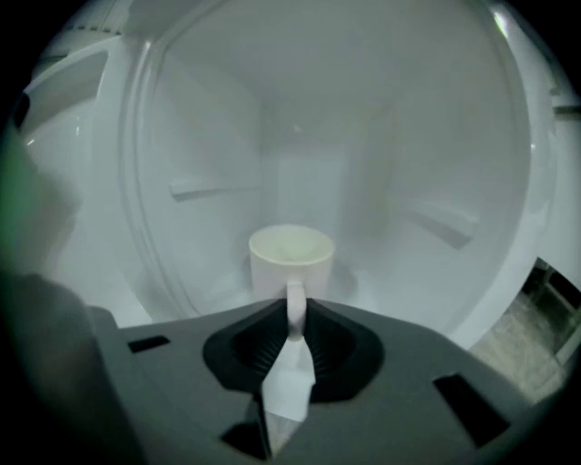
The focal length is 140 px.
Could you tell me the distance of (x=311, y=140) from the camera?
0.16 metres

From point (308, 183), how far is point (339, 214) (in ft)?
0.20

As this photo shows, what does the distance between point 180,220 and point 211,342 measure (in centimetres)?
11.2

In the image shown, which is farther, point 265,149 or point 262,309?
point 265,149

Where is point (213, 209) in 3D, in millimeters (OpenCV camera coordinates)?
(-87, -24, 137)

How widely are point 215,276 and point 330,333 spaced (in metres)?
0.14

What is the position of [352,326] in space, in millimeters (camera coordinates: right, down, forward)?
(32, 51, 61)

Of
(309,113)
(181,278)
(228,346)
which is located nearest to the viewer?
(228,346)

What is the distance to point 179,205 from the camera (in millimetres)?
104

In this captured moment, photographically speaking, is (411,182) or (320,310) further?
(411,182)

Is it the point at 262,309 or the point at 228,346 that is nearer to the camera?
the point at 228,346

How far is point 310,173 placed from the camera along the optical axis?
6.88 inches

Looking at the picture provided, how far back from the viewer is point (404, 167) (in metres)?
0.14

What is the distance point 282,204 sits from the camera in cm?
19.7

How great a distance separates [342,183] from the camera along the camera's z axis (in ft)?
0.55

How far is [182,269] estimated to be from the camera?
0.12m

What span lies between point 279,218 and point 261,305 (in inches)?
5.23

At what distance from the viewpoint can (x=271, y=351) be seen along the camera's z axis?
0.256 ft

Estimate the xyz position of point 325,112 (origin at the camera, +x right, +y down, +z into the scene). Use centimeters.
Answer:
(4.3, -15.8, 14.6)

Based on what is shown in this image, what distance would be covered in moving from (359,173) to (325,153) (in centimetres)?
5.3

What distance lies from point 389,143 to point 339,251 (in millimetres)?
164

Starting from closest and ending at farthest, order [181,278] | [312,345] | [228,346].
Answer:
[228,346], [312,345], [181,278]

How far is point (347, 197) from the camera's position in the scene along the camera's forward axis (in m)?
0.17
